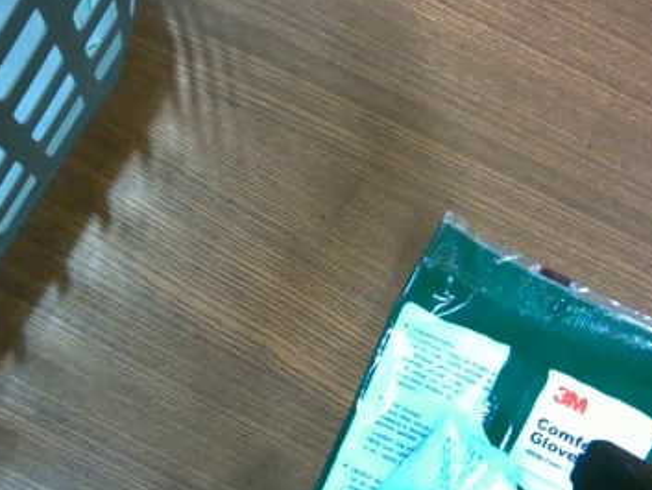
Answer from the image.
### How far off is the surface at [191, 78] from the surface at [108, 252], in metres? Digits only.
0.093

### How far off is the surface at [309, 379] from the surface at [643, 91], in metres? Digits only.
0.223

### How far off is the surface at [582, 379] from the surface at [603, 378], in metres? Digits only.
0.011

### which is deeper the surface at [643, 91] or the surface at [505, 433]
surface at [643, 91]

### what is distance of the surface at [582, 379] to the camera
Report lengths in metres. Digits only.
0.280

